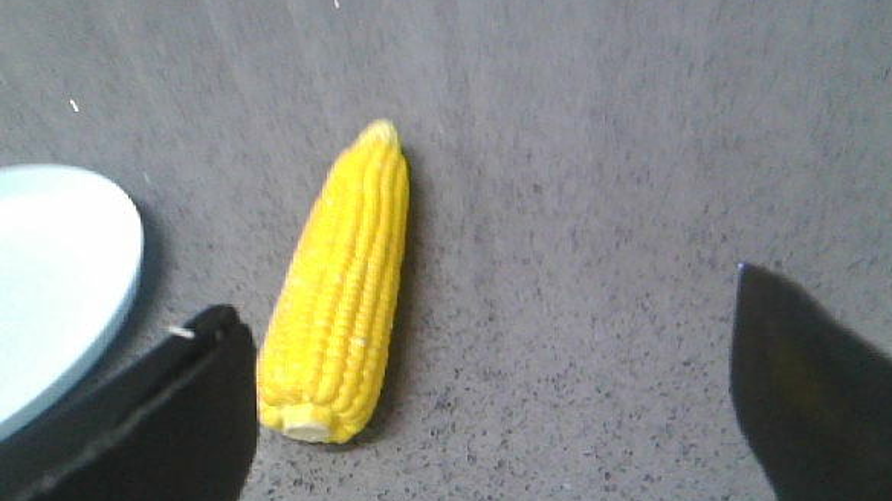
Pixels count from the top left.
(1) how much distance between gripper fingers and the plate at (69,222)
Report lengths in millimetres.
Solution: roughly 382 millimetres
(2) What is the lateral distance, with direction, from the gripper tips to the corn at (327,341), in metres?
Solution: Approximately 0.07 metres left.
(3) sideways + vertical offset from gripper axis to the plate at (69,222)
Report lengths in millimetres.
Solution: Shift 234 millimetres left and 115 millimetres down.
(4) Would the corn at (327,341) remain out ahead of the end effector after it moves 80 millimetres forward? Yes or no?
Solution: yes
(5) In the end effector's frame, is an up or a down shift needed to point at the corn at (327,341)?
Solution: It's down.
